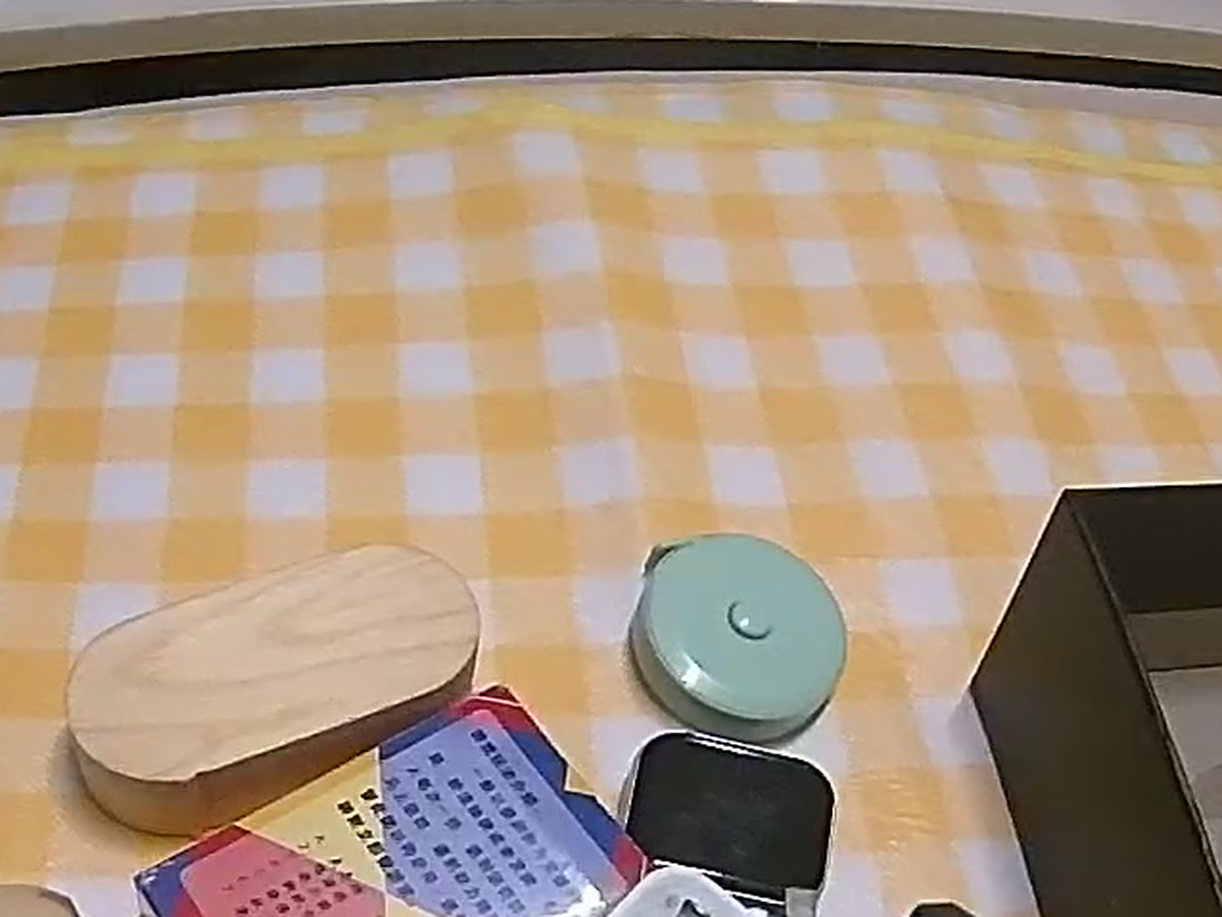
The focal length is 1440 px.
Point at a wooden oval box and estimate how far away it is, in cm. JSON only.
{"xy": [273, 685], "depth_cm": 29.8}
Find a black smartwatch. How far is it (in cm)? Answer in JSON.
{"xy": [729, 814], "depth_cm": 29.6}
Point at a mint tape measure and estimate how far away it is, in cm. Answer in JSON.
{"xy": [739, 632], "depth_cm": 31.9}
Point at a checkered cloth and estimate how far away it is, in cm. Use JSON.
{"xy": [225, 373], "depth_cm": 38.3}
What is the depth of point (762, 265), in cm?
40.6
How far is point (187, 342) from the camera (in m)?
0.389
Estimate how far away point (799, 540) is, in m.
0.351
